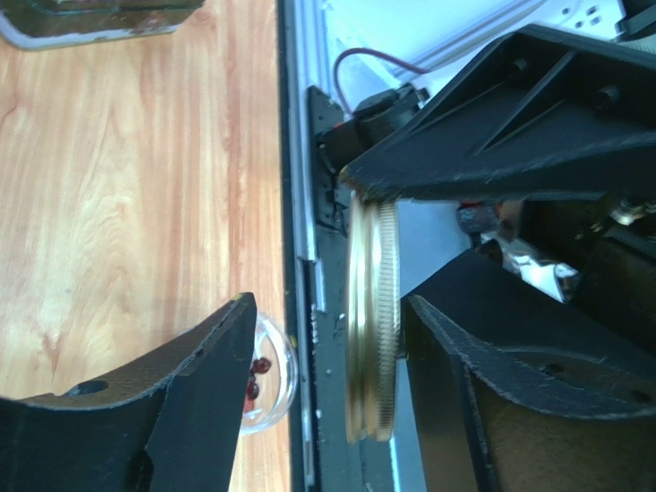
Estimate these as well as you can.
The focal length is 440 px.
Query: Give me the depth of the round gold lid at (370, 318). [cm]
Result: 11.0 cm.
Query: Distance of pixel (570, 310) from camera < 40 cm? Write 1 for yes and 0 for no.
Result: 1
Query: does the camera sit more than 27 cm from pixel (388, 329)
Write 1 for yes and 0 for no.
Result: 0
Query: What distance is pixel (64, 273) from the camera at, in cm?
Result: 28.5 cm.
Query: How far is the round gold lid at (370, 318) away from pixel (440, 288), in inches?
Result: 4.0 in.
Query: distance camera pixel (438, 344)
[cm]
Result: 10.1 cm.
